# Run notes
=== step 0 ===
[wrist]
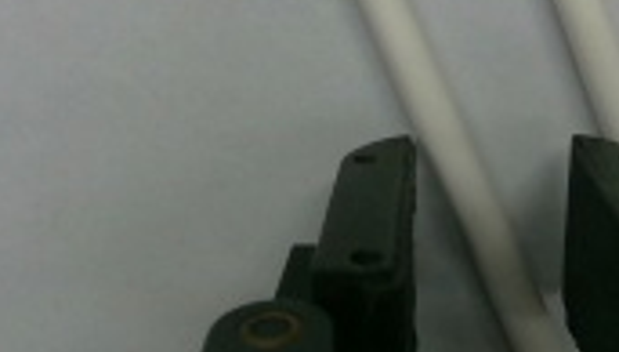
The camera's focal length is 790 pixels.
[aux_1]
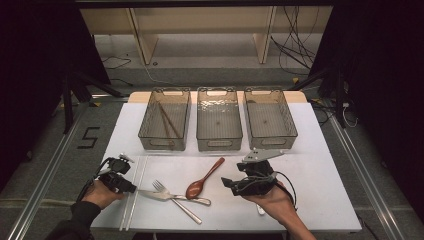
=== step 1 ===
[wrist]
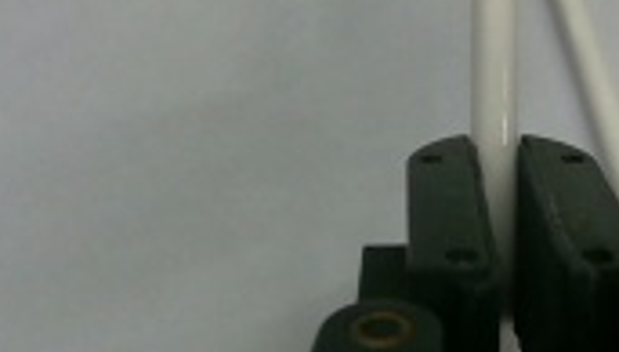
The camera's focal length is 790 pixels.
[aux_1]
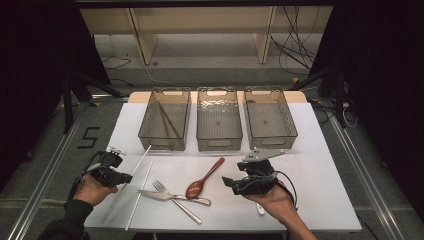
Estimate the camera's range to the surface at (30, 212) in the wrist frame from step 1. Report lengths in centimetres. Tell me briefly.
Maybe 14.9 cm.
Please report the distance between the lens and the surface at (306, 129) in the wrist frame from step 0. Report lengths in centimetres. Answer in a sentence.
The surface at (306, 129) in the wrist frame from step 0 sits about 10.7 cm away.
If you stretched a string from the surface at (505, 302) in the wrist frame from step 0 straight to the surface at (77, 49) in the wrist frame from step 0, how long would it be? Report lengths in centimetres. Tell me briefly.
About 6.7 cm apart.
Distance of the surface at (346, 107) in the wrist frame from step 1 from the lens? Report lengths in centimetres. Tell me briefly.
Depth: 14.6 cm.
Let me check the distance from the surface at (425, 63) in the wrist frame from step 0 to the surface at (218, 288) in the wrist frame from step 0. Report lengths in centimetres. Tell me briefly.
Close to 4.2 cm.
